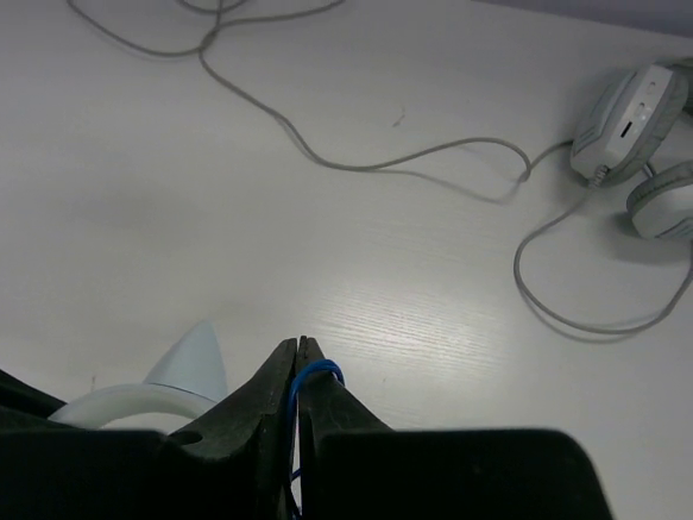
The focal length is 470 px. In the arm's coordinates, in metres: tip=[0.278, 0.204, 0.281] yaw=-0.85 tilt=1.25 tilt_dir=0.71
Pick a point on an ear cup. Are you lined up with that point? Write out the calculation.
Ear cup: at (673, 101)
Going straight down, the gripper lands at: (307, 427)
Error right in the image ≈ 0.311 m
Error up in the image ≈ 0.249 m
Image right, in the arm's axes = (cos(yaw), sin(yaw)) = (cos(-0.85), sin(-0.85)) = (0.660, -0.751)
Image up, in the arm's axes = (-sin(yaw), cos(yaw)) = (0.751, 0.660)
Move = error right × image right + error up × image up = 0.311 × (0.660, -0.751) + 0.249 × (0.751, 0.660) = (0.392, -0.069) m
Goal = tip + move = (0.278, 0.204) + (0.392, -0.069) = (0.670, 0.135) m
Length of the move = √(0.392² + (-0.069)²) = 0.398 m
Lined up (within 0.02 m)? 0.398 ≥ 0.02, so no
